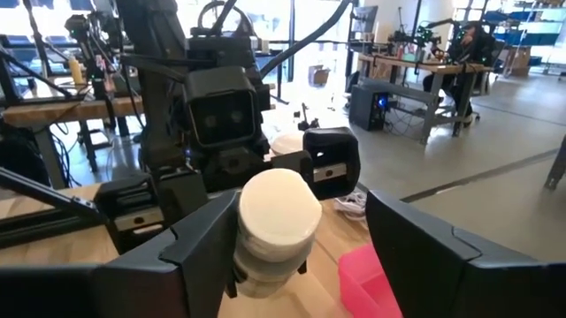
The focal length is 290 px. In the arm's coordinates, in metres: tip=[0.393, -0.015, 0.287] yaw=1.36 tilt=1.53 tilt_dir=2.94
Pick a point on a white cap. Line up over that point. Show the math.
White cap: pixel (279, 220)
Spot straight below the gripper: (309, 205)
Offset right in the image ≈ -0.011 m
Offset up in the image ≈ -0.017 m
Image right, in the arm's axes = (cos(yaw), sin(yaw)) = (cos(1.36), sin(1.36)) = (0.209, 0.978)
Image up, in the arm's axes = (-sin(yaw), cos(yaw)) = (-0.978, 0.209)
Move = offset right * image right + offset up * image up = -0.011 * (0.209, 0.978) + (-0.017) * (-0.978, 0.209) = (0.014, -0.014) m
Goal = tip + move = (0.393, -0.015) + (0.014, -0.014) = (0.407, -0.029) m
Length of the move = sqrt(0.014^2 + (-0.014)^2) = 0.01980 m
Lined up before the move (within 0.02 m)? 0.01980 < 0.02, so yes
